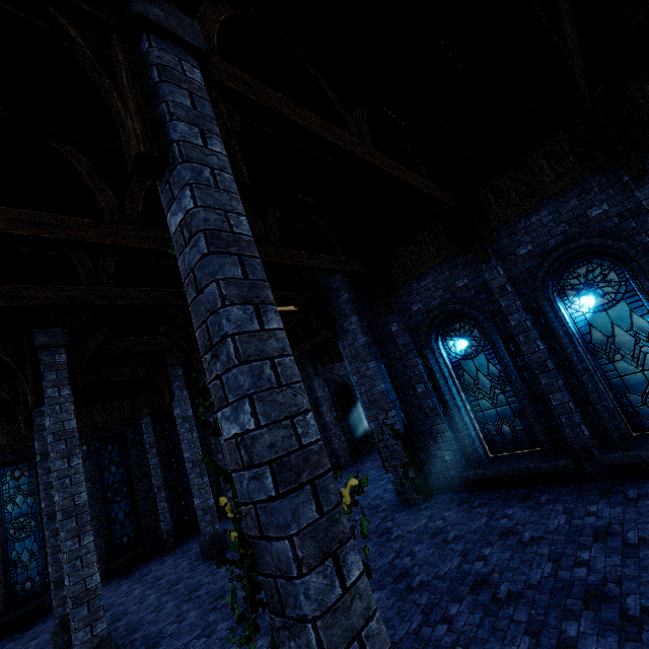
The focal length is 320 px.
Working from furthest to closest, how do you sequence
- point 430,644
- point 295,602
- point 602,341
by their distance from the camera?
point 602,341
point 430,644
point 295,602

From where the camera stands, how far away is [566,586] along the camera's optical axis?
4.39m

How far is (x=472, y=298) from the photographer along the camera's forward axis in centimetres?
837

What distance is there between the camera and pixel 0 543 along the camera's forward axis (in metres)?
11.2

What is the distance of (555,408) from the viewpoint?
7215 millimetres

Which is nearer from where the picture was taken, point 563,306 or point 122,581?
point 563,306

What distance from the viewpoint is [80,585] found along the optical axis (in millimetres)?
6520

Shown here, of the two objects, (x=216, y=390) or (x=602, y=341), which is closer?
(x=216, y=390)

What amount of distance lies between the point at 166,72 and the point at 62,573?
11.8 meters

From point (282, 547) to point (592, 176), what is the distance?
28.2ft

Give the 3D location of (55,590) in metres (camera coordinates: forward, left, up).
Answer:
(8.30, 6.89, -6.81)

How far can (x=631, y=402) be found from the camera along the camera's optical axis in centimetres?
670

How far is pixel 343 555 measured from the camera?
74.2 inches

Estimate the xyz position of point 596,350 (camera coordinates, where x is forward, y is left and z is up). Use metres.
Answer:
(7.03, -5.90, -0.56)

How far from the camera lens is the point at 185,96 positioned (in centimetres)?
265

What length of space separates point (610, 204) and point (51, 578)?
51.6 feet

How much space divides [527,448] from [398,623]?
17.2 ft

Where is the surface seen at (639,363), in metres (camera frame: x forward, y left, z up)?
(6.59, -6.39, -0.79)

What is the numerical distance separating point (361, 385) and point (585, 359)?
18.7 feet

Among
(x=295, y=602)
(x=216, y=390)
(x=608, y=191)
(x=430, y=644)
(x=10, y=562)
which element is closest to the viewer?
(x=295, y=602)

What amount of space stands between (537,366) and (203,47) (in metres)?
8.22

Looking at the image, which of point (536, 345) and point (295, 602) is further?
point (536, 345)

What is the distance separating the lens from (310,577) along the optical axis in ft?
5.63
